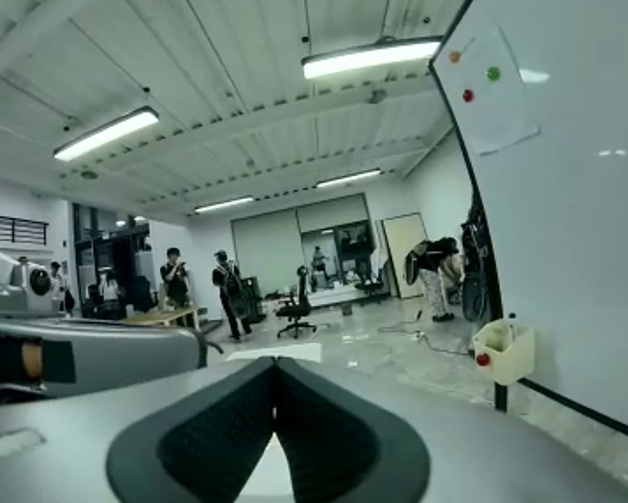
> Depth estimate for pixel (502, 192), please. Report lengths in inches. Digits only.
22.2
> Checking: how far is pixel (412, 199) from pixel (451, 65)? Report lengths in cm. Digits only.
448.3
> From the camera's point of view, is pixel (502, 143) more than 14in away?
yes
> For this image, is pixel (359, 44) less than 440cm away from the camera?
yes
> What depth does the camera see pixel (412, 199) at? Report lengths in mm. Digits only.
4794
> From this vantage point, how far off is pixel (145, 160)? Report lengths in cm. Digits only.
265.4
